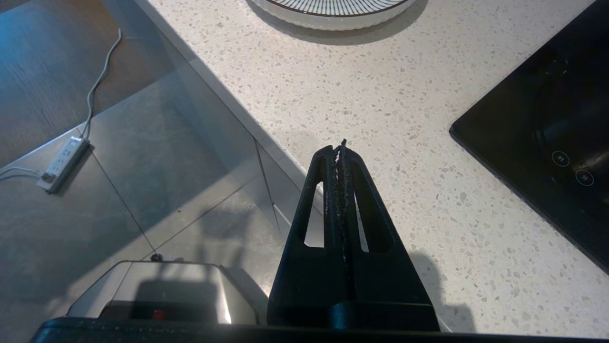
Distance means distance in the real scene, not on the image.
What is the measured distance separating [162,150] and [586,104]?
113.0cm

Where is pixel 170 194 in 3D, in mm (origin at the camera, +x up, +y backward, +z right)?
(-78, -1040, -463)

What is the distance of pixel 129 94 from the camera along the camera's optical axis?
117.7cm

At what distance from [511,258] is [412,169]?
84 millimetres

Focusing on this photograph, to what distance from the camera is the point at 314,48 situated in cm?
25.9

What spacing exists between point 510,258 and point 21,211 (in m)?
1.316

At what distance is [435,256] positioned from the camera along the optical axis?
0.642 feet

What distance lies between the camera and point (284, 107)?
0.770 feet

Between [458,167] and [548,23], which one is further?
[548,23]

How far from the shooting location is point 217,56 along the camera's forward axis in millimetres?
252

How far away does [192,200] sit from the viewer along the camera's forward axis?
1038 mm

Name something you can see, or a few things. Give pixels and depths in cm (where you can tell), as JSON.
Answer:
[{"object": "striped plate", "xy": [332, 9]}, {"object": "white power strip", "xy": [61, 164], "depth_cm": 102.1}, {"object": "black induction hob", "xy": [547, 157], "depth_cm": 21.6}]

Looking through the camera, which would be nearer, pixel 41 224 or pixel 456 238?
pixel 456 238

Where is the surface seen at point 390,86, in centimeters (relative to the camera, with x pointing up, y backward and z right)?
(6.7, -24.5, 6.7)

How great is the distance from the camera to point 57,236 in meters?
0.961

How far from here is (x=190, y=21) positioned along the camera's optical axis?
0.876 feet

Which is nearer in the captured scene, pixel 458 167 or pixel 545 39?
pixel 458 167
